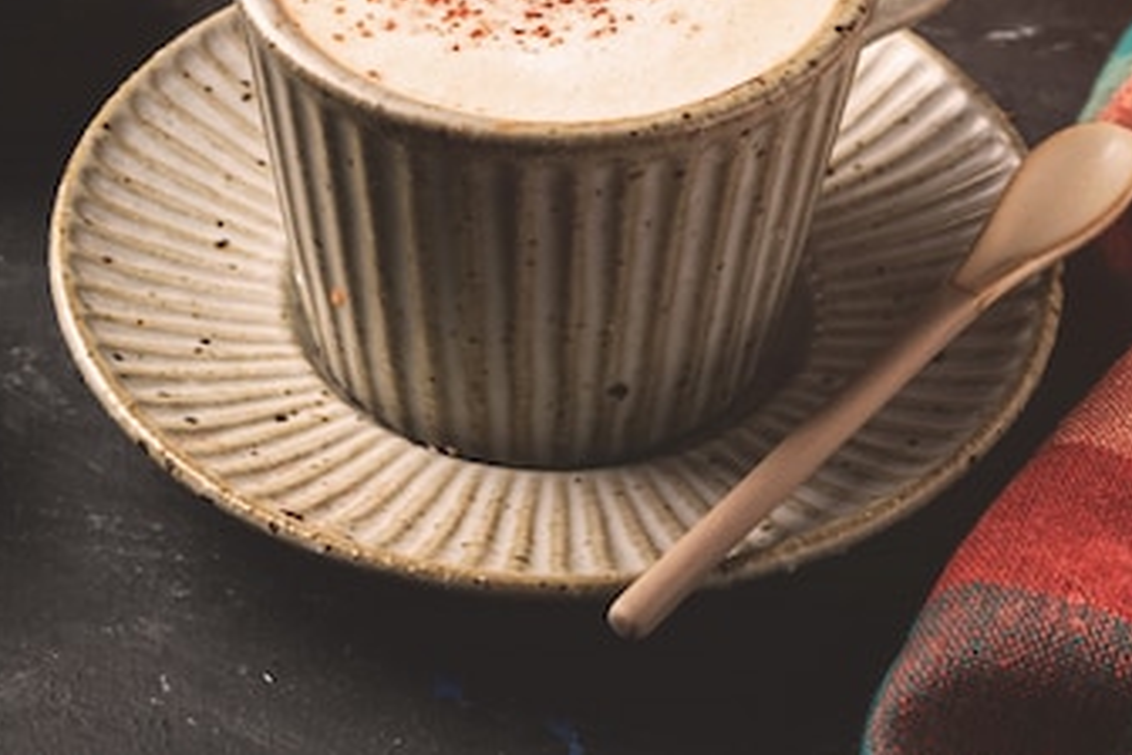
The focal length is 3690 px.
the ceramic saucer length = 142 mm.
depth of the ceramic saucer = 512 mm.
